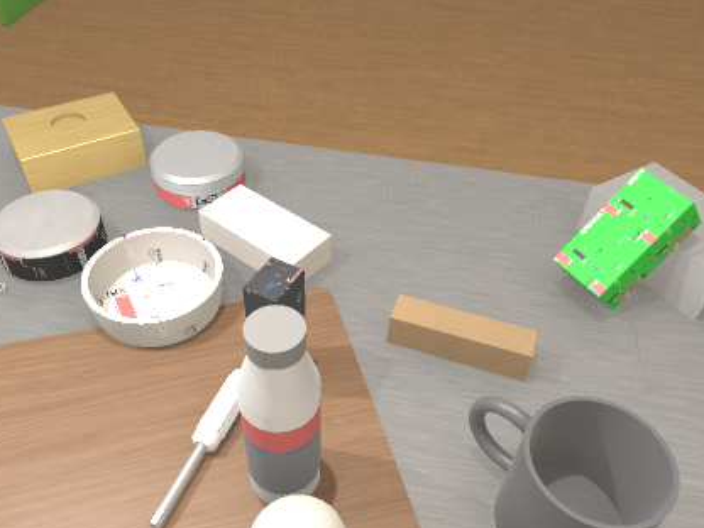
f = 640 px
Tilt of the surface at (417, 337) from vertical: 0°
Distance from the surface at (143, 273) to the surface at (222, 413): 167 mm
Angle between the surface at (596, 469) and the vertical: 0°
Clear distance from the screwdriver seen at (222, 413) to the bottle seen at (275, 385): 23 mm
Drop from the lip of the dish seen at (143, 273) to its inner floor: 29 mm
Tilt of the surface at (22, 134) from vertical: 90°
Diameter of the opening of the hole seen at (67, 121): 31 mm
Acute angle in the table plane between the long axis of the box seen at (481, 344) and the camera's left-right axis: 19°
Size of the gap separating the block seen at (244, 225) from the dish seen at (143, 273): 23 mm
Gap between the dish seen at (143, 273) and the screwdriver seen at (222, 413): 52 mm
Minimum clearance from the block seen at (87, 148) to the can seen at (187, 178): 22 mm
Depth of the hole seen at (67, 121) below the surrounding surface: 5 mm
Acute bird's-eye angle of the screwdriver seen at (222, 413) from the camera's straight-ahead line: 18°
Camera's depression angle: 43°
